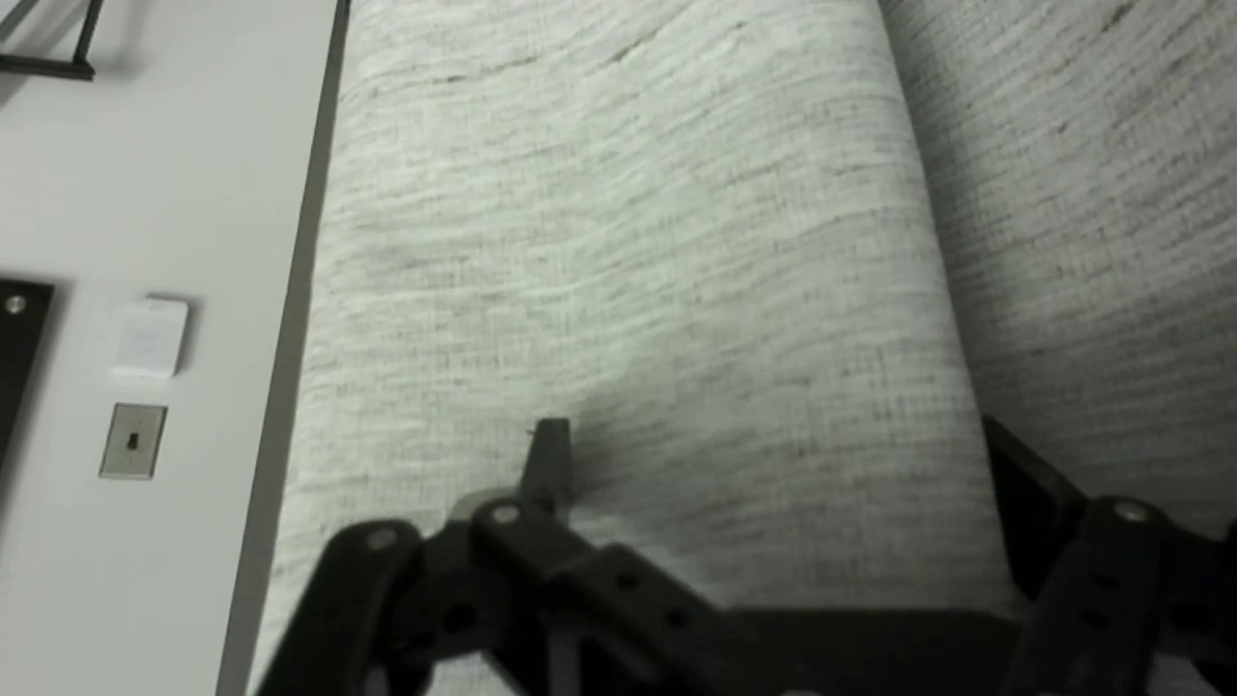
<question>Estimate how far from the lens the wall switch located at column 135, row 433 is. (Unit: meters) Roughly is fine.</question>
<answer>It's about 1.09m away.</answer>
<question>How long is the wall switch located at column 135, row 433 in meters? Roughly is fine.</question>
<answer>close to 0.11m</answer>
